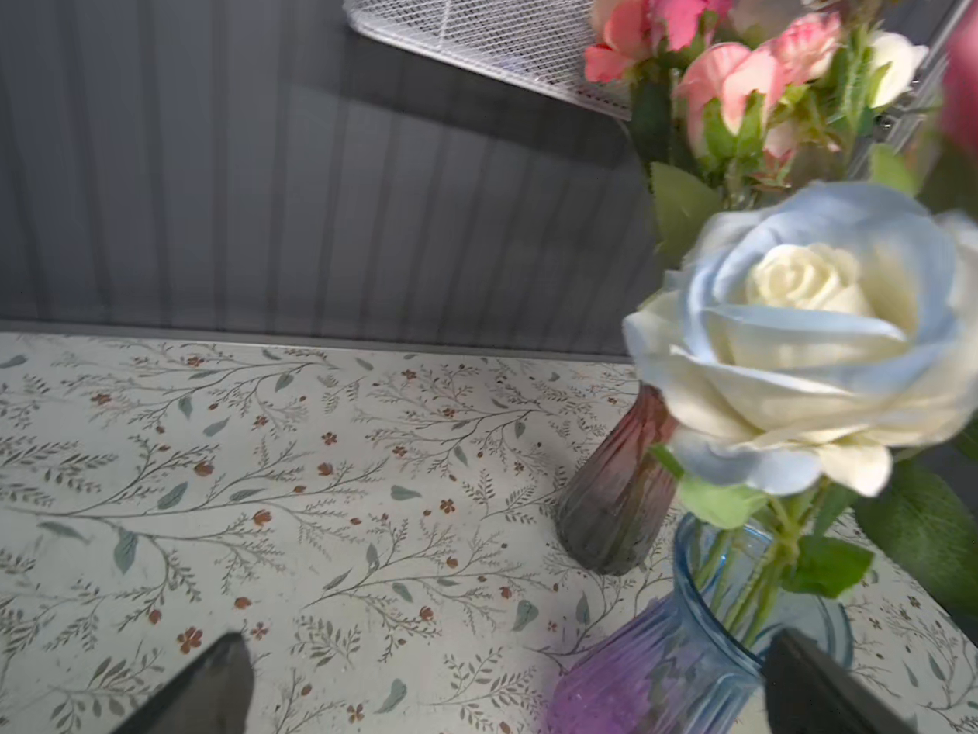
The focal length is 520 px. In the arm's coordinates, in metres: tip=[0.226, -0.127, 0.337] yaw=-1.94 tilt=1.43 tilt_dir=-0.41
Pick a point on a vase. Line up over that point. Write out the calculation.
Vase: pixel (618, 495)
Spot straight below the gripper: below the picture
Error right in the picture ≈ 0.179 m
Error up in the picture ≈ 0.280 m
Picture right, in the arm's axes = (cos(yaw), sin(yaw)) = (cos(-1.94), sin(-1.94)) = (-0.361, -0.933)
Picture up, in the arm's axes = (-sin(yaw), cos(yaw)) = (0.933, -0.361)
Move = error right × picture right + error up × picture up = 0.179 × (-0.361, -0.933) + 0.280 × (0.933, -0.361) = (0.197, -0.268) m
Goal = tip + move = (0.226, -0.127) + (0.197, -0.268) = (0.423, -0.395) m
Distance to move = √(0.197² + (-0.268)²) = 0.333 m
Lined up already (within 0.02 m)? 0.333 ≥ 0.02, so no
